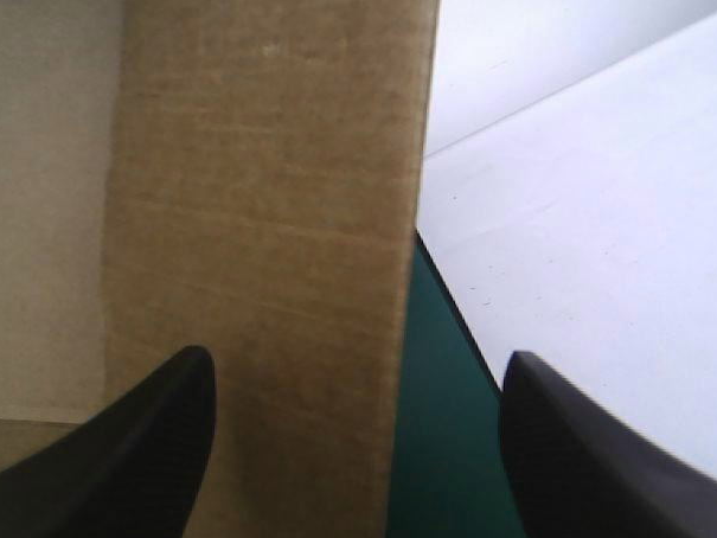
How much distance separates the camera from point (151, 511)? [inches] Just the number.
3.6
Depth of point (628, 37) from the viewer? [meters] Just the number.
0.242
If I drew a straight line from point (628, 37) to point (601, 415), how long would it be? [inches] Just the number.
8.0
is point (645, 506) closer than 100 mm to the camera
Yes.
